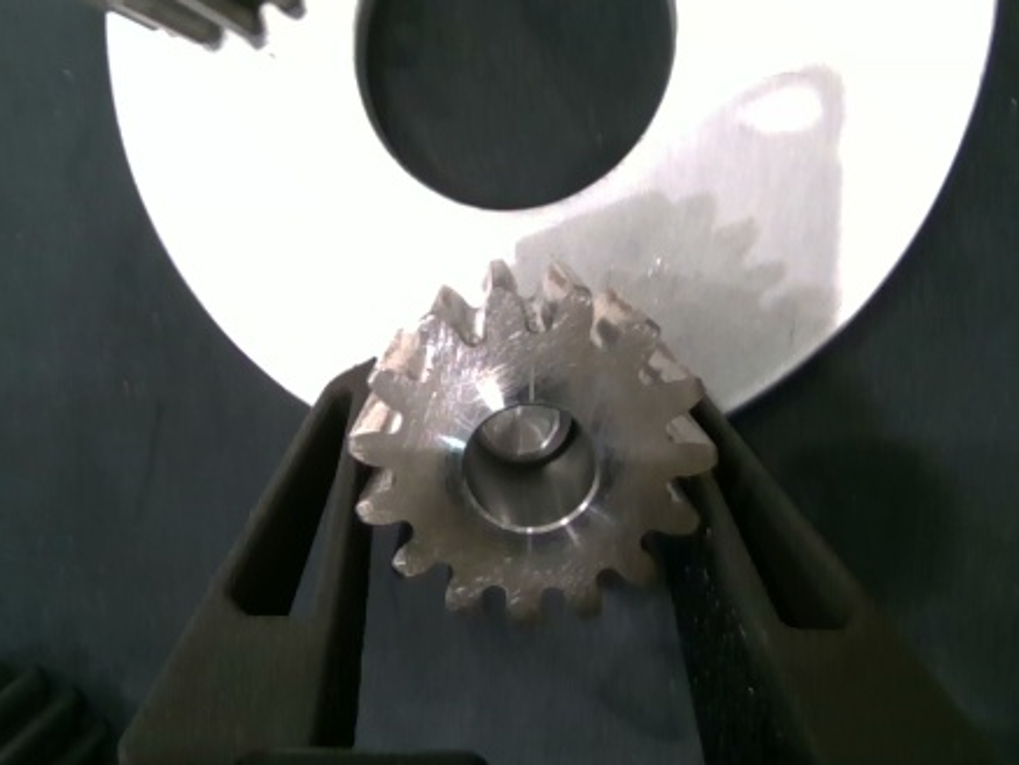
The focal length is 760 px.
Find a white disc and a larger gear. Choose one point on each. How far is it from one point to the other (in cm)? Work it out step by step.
White disc: at (749, 222), depth ≈ 12.2 cm
Larger gear: at (504, 388), depth ≈ 9.0 cm
Offset in the image plane ≈ 5.1 cm
Depth offset = 12.2 − 9.0 = 3.2 cm
Distance = √(offset in the image plane² + depth offset²) = √(5.1² + 3.2²) = 6.0 cm
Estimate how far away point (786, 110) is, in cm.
11.7
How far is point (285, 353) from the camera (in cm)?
13.6
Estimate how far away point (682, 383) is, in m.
0.089
